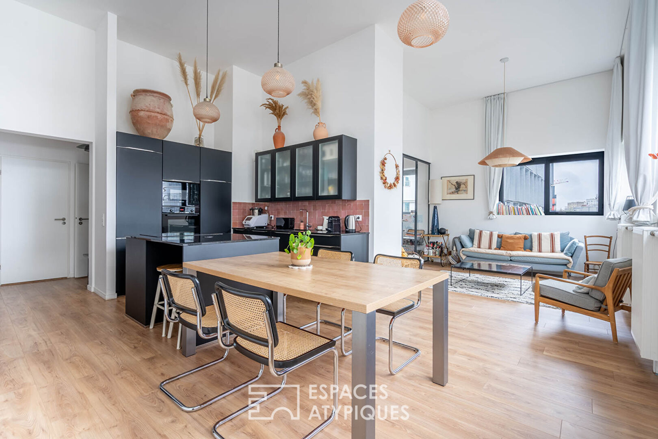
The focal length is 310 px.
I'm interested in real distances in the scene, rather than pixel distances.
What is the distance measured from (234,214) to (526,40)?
5395 millimetres

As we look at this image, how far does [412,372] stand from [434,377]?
0.60 feet

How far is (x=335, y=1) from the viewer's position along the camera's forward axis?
3742mm

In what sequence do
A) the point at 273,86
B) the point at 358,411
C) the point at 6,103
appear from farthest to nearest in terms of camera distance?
1. the point at 6,103
2. the point at 273,86
3. the point at 358,411

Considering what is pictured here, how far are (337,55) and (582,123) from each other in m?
4.71

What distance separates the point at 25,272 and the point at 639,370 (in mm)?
7637

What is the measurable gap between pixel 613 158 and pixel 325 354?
572 centimetres

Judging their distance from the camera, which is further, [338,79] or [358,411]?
[338,79]

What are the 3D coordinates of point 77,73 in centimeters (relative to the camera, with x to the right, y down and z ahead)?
(-349, -203, 427)

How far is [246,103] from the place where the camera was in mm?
5660

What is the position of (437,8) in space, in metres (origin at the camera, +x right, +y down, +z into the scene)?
(0.70, -1.36, 1.99)

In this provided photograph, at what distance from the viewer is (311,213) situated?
5.13 m

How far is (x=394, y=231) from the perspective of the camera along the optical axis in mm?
4738

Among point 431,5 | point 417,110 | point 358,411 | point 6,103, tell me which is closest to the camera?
point 358,411

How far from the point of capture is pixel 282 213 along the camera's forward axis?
5.64 meters

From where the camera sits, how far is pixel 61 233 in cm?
527

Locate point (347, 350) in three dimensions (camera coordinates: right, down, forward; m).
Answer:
(0.15, 1.10, 2.59)

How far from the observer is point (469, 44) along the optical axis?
4.62m

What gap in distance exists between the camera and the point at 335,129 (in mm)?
4691

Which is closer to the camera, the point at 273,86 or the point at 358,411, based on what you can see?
the point at 358,411

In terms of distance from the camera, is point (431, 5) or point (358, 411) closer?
point (358, 411)

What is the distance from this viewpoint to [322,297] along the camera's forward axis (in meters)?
1.42

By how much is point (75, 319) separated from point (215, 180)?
2.76 m
